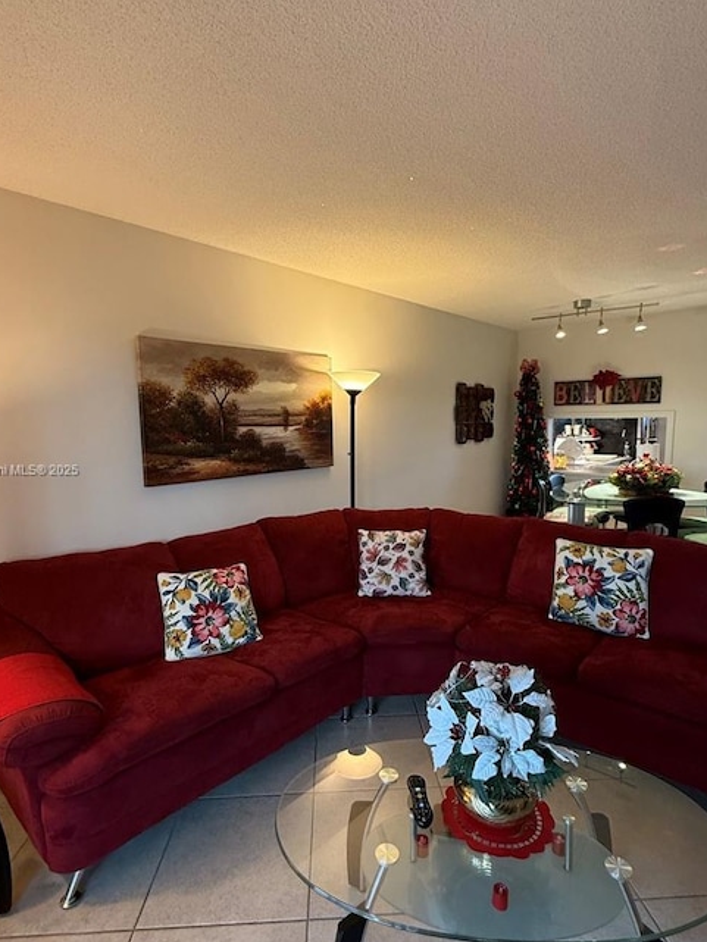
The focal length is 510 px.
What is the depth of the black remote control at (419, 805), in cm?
151.1
